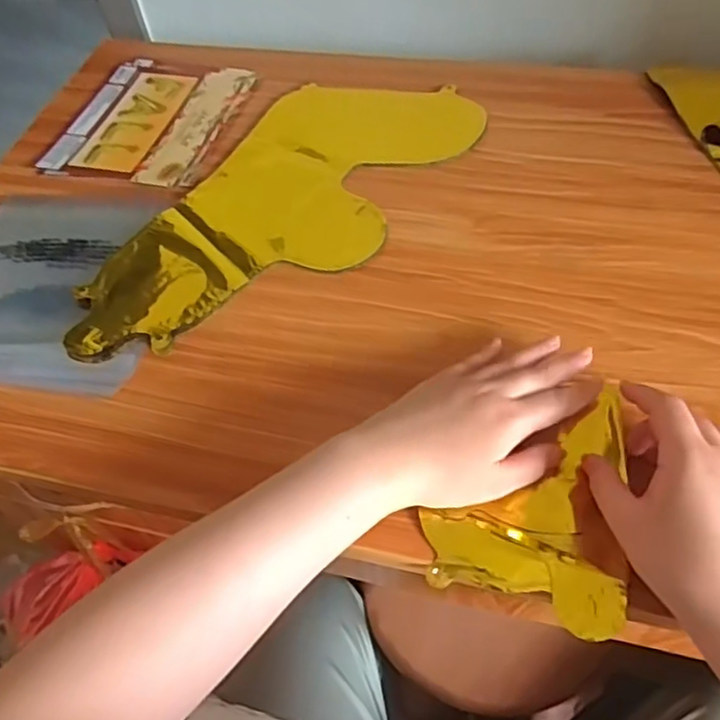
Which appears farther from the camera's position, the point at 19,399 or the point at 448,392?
the point at 19,399

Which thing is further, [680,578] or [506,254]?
[506,254]

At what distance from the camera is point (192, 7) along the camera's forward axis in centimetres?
106.6

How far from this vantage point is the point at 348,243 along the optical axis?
55.3 cm

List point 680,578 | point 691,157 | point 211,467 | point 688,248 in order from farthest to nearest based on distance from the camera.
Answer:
point 691,157
point 688,248
point 211,467
point 680,578

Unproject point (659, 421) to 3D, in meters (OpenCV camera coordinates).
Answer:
(0.175, 0.036, 0.374)

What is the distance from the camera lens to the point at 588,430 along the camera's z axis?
0.438 metres

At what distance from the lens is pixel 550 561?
0.386 m

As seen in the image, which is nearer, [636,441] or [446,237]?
[636,441]

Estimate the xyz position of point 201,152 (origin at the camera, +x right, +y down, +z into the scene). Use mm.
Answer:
(-158, -206, 639)

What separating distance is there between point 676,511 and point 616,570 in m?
0.060

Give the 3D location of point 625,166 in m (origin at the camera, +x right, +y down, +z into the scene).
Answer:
(0.241, -0.176, 0.583)

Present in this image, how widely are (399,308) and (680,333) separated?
21.3cm

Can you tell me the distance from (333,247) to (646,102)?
352 mm

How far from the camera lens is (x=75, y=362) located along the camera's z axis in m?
0.491

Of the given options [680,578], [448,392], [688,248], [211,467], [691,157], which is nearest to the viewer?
[680,578]

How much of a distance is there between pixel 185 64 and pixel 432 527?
621 mm

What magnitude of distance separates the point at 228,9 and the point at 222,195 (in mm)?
649

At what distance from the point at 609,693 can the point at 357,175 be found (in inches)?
24.35

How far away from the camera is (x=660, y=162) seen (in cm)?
58.2

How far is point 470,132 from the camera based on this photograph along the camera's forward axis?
0.619 metres

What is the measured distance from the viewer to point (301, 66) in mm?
741

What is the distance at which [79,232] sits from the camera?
587mm
